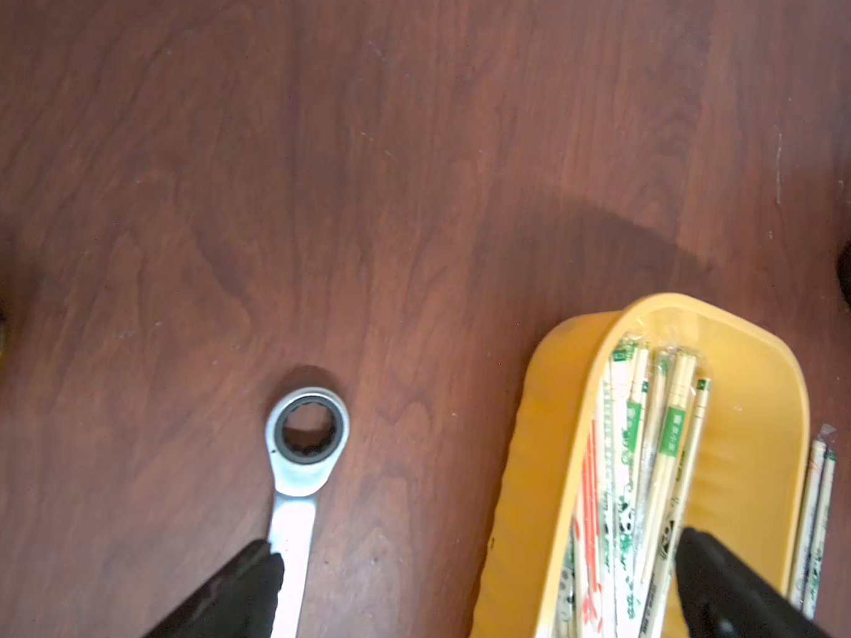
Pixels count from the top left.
the silver wrench left or right of hand: left
remaining fingertip advance to the silver wrench (meters): 0.058
